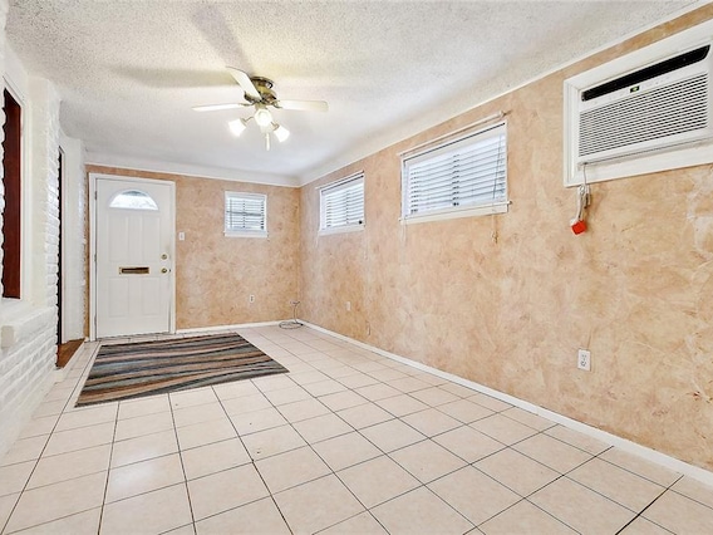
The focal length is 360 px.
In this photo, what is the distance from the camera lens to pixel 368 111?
336 centimetres

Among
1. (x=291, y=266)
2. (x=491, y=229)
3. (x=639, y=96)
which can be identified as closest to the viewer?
(x=639, y=96)

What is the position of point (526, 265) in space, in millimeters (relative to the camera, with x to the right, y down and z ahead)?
(1226, -14, 2528)

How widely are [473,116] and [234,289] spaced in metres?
4.26

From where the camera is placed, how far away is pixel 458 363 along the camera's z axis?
3.09 meters

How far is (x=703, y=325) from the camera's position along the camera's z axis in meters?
1.72

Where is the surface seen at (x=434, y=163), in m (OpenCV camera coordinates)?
(0.76, -1.00, 3.42)

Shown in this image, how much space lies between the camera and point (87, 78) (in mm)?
2832

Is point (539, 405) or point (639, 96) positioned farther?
point (539, 405)

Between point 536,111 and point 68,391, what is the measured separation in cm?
416

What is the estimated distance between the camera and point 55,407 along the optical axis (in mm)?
2660

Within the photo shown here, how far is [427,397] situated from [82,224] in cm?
453

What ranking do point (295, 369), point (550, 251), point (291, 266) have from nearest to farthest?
1. point (550, 251)
2. point (295, 369)
3. point (291, 266)

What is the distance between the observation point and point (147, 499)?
164 centimetres

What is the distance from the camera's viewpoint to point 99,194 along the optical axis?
481 cm

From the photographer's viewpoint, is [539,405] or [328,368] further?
[328,368]

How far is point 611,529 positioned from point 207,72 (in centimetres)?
349

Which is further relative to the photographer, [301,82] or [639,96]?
[301,82]

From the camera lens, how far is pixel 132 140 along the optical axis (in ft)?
13.9

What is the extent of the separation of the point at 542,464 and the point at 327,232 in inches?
157

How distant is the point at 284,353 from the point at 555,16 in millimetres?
3804

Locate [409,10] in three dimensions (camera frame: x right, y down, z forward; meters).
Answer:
(0.30, -1.43, 1.98)

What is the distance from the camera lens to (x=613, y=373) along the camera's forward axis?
2055 millimetres
